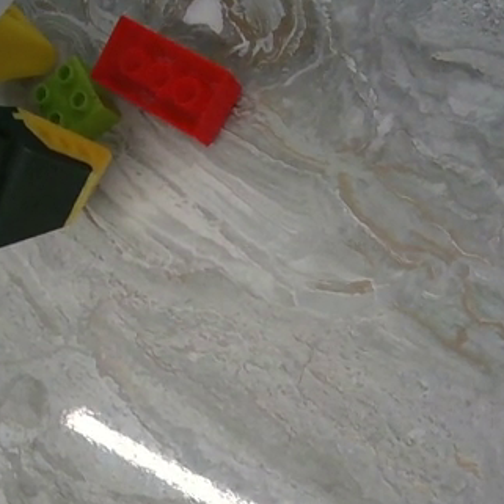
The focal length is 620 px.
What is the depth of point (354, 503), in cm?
27.1
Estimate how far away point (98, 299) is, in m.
0.317
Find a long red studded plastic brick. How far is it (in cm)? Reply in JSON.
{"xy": [153, 71], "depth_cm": 27.9}
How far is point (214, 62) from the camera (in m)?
0.291
